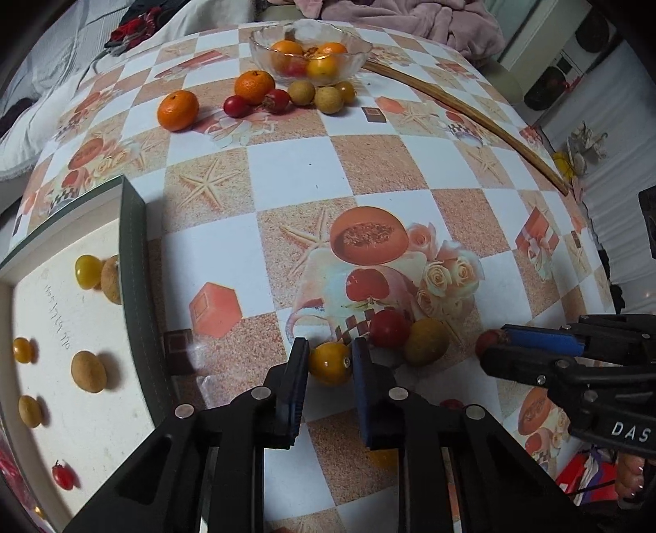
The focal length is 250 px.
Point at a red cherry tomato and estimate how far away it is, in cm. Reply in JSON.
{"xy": [388, 328], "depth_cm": 12.5}
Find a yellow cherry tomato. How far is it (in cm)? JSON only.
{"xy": [330, 362], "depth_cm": 10.9}
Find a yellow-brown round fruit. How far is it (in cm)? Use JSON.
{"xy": [426, 341], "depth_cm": 12.3}
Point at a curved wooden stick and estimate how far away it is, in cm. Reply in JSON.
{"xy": [475, 117], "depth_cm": 22.9}
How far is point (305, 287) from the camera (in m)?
0.142
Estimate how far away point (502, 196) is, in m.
0.199
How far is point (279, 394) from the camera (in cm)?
7.9
